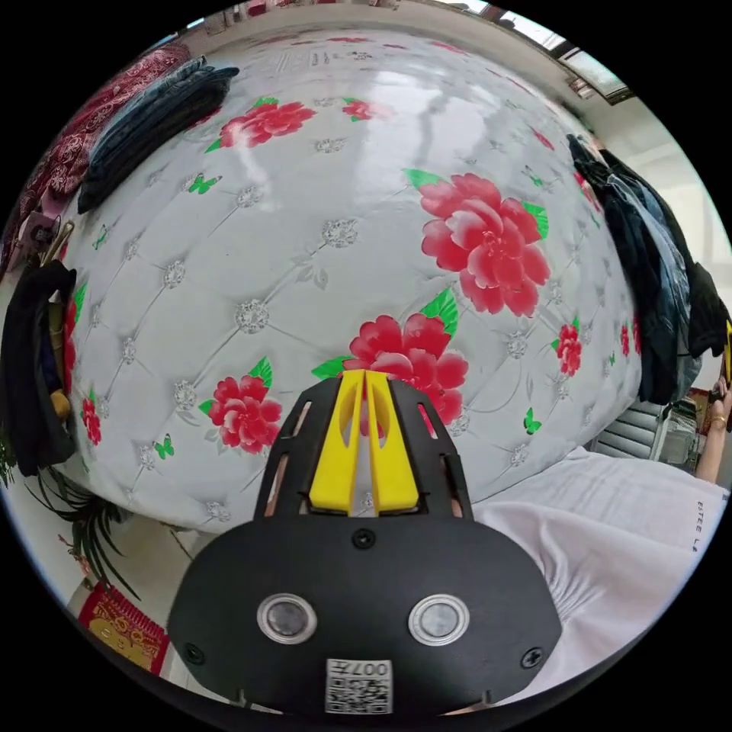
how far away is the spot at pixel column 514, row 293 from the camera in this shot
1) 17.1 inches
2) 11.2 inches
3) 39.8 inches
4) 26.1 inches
2
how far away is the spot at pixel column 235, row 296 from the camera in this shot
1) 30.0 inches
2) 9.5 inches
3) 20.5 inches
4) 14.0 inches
2
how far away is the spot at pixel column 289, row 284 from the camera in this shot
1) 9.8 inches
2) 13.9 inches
1
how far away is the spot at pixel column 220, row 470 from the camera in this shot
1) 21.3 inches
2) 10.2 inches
2
